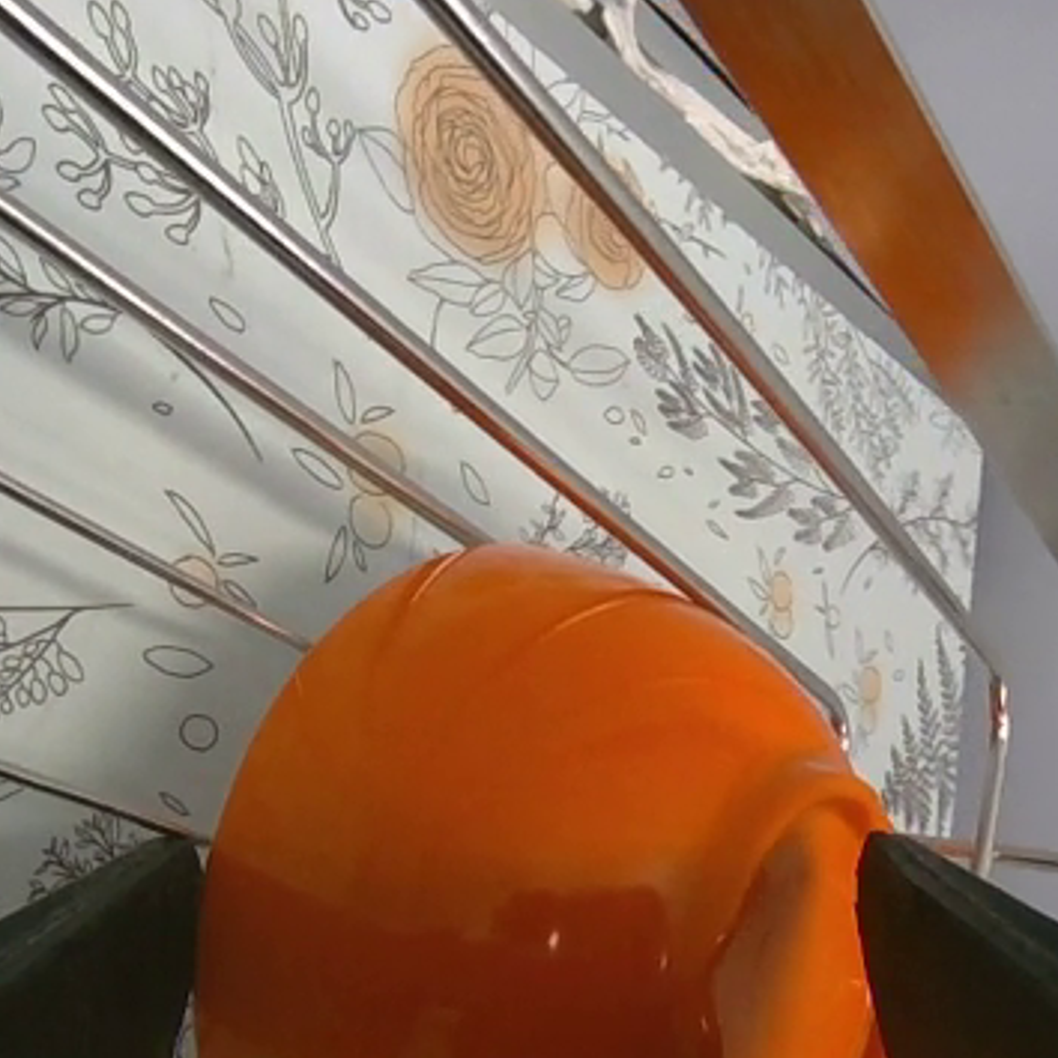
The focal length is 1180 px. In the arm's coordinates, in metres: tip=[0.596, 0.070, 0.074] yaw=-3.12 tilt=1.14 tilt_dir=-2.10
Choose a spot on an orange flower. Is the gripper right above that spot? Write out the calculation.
Orange flower: at (470, 165)
Where the gripper would land: (525, 860)
Gap right in the image: about 0.043 m (as if seen from straight overhead; perspective puts the point's pixel left of the landing spot)
Gap up in the image: about 0.122 m
Image right, in the arm's axes = (cos(yaw), sin(yaw)) = (cos(-3.12), sin(-3.12)) = (-1.000, -0.022)
Image up, in the arm's axes = (-sin(yaw), cos(yaw)) = (0.022, -1.000)
Move = gap right * image right + gap up * image up = 0.043 * (-1.000, -0.022) + 0.122 * (0.022, -1.000) = (-0.040, -0.123) m
Target = tip + move = (0.596, 0.070) + (-0.040, -0.123) = (0.556, -0.053) m
Distance to move = sqrt((-0.040)^2 + (-0.123)^2) = 0.129 m
Lined up (within 0.02 m)? 0.129 >= 0.02, so no
